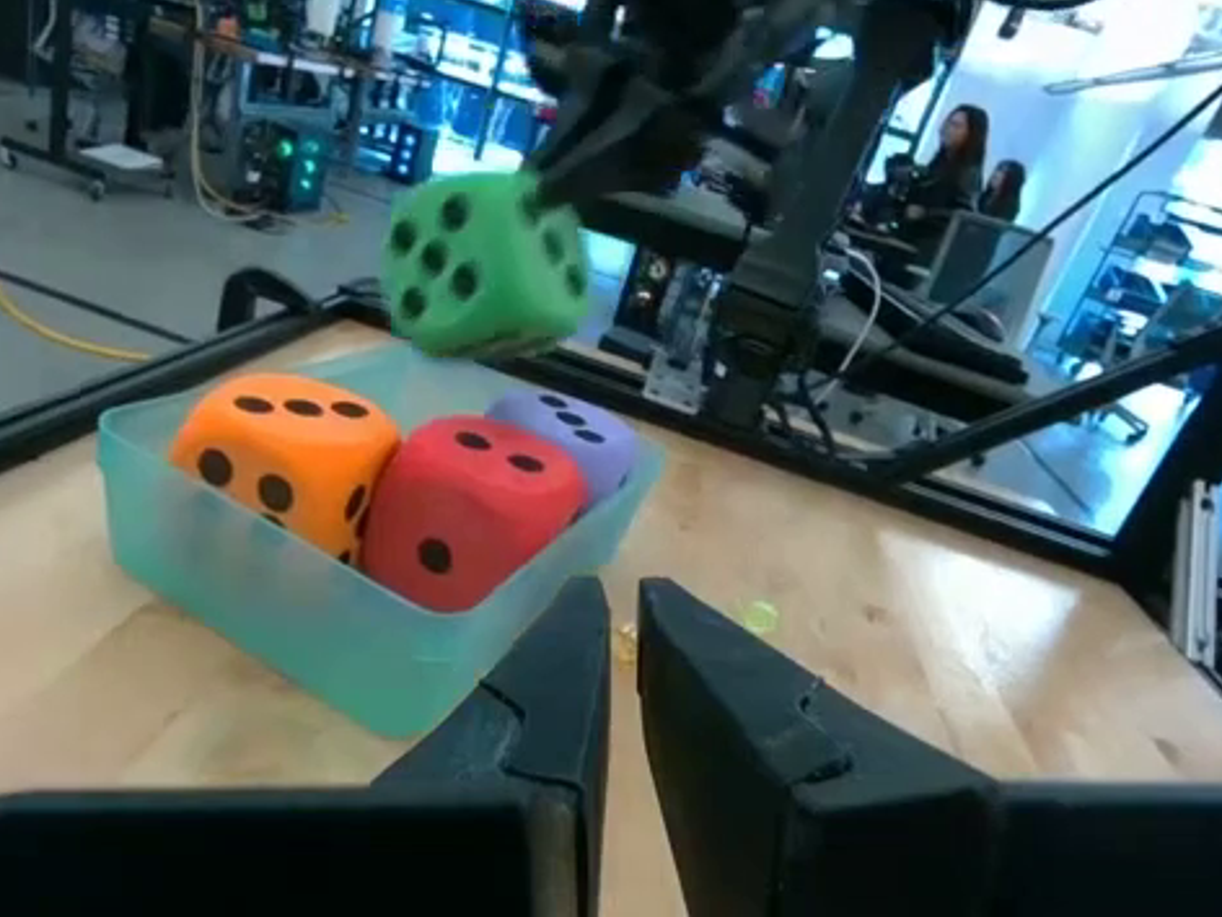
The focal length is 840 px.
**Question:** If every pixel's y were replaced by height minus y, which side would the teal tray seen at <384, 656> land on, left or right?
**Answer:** Left

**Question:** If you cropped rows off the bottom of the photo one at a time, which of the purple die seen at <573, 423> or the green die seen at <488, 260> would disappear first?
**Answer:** The purple die

